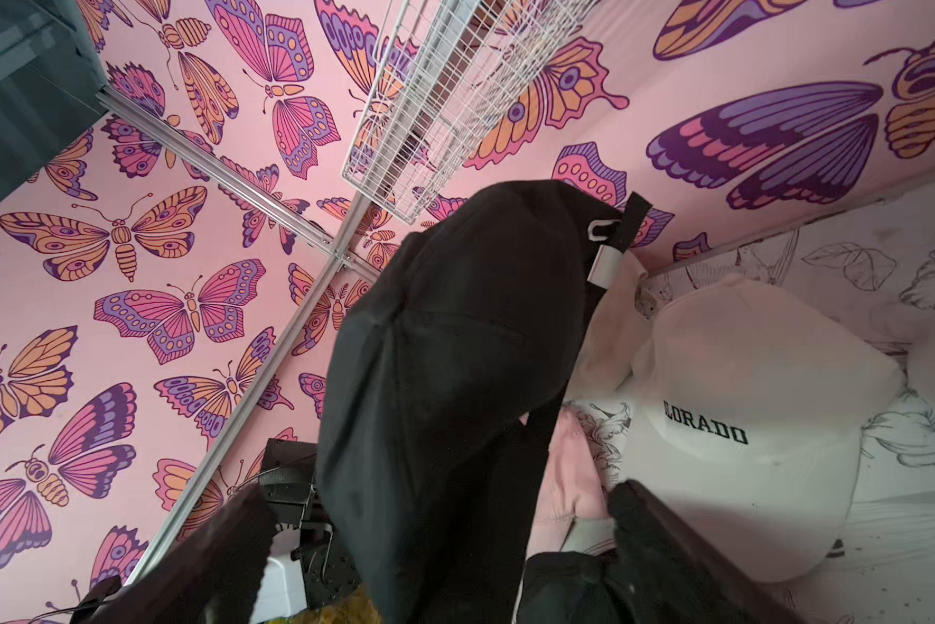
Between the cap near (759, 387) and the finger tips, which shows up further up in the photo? The cap near (759, 387)
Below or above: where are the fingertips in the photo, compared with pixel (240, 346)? Below
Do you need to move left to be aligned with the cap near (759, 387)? Nope
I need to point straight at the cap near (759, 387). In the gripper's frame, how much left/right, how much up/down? 0.227 metres right, 0.077 metres down
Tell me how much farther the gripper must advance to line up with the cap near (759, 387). 0.141 metres
